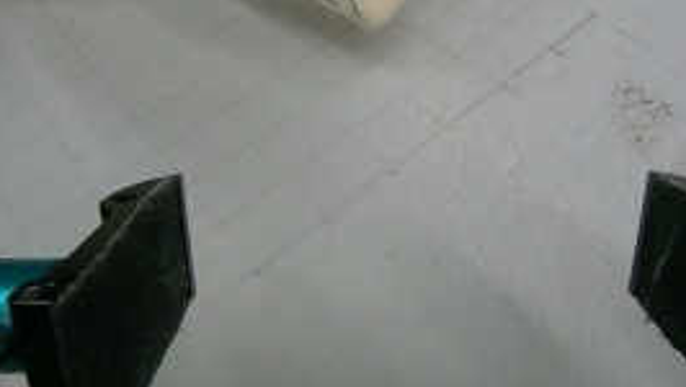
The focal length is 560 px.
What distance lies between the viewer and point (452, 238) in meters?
0.147

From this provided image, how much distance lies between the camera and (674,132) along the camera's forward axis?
155 millimetres

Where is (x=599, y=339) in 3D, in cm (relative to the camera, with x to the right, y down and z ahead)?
(5.8, 3.3, 12.5)

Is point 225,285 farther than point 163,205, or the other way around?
point 225,285

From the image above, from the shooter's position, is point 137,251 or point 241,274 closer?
point 137,251

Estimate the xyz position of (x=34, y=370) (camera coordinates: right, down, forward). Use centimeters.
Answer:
(-3.4, 2.0, 6.3)

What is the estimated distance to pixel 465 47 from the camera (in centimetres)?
18.8

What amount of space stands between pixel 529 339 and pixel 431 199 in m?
0.045

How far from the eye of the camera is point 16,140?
0.642ft

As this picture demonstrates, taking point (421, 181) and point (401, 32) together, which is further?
point (401, 32)

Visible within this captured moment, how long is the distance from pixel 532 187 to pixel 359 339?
6.2cm

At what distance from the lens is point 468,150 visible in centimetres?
16.2

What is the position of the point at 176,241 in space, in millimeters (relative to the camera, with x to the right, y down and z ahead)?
(-28, 8, 95)

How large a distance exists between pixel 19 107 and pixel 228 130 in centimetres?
8.6

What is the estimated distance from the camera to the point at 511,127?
0.541 ft

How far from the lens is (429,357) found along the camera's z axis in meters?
0.129

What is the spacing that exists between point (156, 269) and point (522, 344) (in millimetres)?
84

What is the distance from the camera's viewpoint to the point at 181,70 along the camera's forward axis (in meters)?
0.204

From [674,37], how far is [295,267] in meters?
0.141

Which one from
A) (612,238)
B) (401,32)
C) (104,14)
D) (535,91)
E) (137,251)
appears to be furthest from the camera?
(104,14)

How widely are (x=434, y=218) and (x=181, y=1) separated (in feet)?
0.489

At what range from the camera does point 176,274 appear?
0.309 ft

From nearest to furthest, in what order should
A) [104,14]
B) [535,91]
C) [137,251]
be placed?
[137,251] → [535,91] → [104,14]
